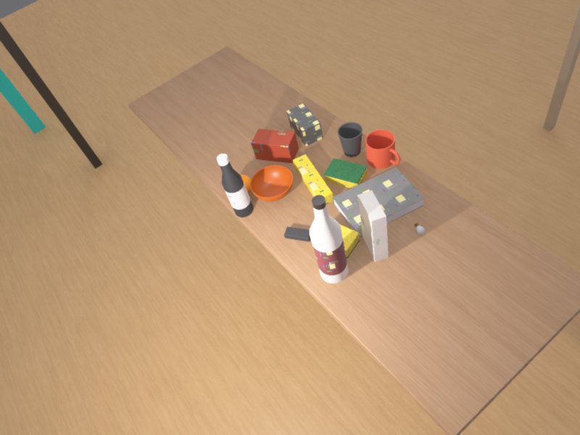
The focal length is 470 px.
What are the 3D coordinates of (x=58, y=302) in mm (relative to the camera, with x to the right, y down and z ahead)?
(-1113, 409, 2249)

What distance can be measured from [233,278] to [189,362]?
16.30 inches

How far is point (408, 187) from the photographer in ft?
4.419

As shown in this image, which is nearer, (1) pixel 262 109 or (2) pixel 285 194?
(2) pixel 285 194

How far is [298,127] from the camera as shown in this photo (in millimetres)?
1551

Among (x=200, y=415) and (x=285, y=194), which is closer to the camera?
(x=285, y=194)

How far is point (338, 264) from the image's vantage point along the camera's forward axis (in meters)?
1.173

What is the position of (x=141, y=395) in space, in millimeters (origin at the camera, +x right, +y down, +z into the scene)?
(-599, 716, 1882)

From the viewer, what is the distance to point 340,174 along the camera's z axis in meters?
1.425

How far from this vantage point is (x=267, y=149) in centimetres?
152.5

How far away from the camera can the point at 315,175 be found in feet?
4.718

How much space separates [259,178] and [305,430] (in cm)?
92.3

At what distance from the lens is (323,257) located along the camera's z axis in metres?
1.143

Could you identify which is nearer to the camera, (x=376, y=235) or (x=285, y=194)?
(x=376, y=235)

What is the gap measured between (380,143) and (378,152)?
0.312ft

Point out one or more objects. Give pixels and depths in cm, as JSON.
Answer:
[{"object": "box", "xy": [312, 178], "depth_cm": 143.1}, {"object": "mug", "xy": [383, 155], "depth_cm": 140.8}, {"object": "sponge", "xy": [345, 173], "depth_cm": 142.3}]

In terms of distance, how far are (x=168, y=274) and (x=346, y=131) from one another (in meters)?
1.186

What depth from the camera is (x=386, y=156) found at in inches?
55.60
